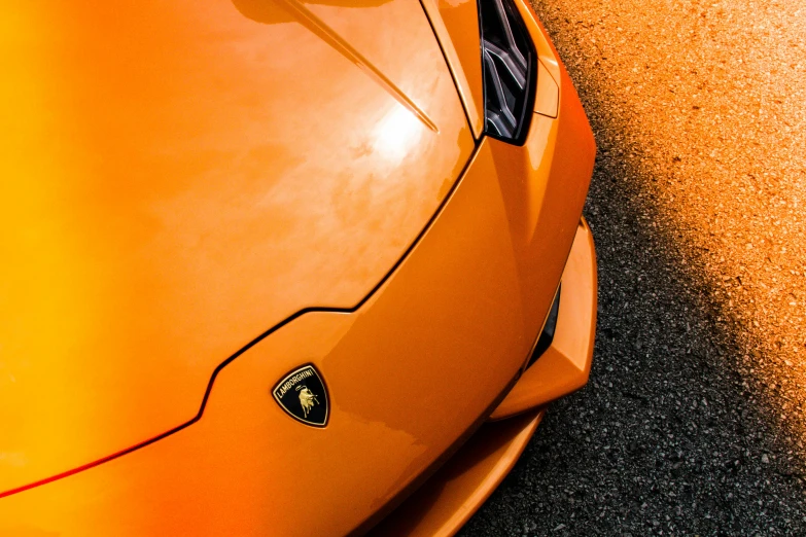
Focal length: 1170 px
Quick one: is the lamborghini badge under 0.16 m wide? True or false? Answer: true
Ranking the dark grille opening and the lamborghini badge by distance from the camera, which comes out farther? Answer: the dark grille opening
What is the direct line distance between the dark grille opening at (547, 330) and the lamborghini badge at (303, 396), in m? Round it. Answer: 0.4 m
